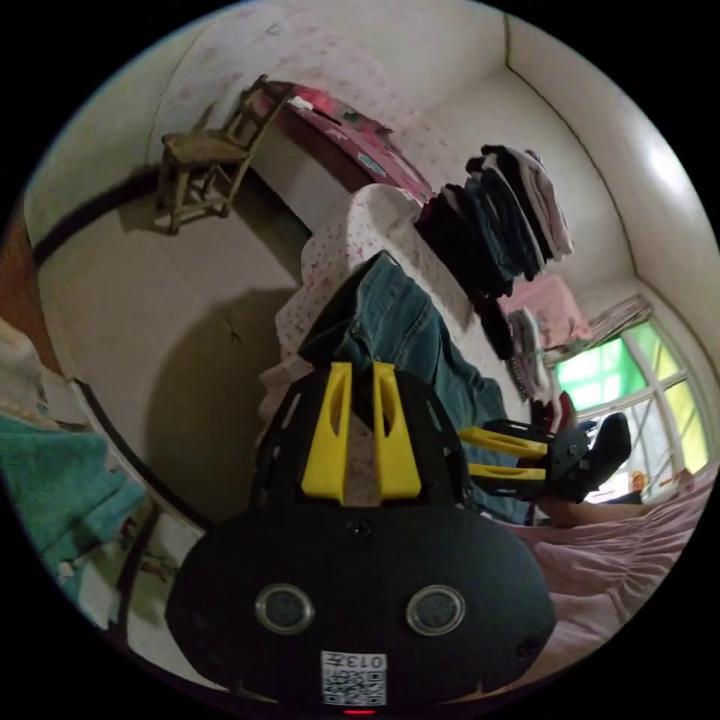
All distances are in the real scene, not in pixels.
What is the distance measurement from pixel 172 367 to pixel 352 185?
1147 millimetres

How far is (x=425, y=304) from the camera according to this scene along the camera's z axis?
268 mm

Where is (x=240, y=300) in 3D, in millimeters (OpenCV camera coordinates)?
(-546, -292, 828)

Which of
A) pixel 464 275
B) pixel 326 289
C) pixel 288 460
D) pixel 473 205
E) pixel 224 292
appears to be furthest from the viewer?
pixel 224 292

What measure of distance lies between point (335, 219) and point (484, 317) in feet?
1.941

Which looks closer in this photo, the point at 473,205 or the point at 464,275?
the point at 473,205

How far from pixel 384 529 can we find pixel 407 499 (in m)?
0.018

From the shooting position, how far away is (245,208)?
0.949 m

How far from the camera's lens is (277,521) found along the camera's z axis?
1.80 inches

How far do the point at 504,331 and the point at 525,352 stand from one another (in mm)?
192

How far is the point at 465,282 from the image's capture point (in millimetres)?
592

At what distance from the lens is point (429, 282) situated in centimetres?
43.2

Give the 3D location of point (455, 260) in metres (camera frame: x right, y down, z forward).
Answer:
(0.278, -0.313, 0.550)

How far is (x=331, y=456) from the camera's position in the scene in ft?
0.231

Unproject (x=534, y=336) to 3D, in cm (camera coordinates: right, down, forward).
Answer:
(72.6, -12.4, 71.2)

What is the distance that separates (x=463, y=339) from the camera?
0.462 metres

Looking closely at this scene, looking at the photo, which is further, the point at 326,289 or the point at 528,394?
the point at 528,394

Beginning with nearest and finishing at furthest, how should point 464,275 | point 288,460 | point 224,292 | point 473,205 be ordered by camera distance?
point 288,460 < point 473,205 < point 464,275 < point 224,292

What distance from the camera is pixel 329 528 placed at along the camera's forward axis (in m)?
0.045

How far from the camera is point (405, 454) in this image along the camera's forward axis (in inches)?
2.80

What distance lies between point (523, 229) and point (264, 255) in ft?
3.728

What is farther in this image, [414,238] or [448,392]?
[414,238]

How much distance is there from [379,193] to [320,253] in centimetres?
31.0
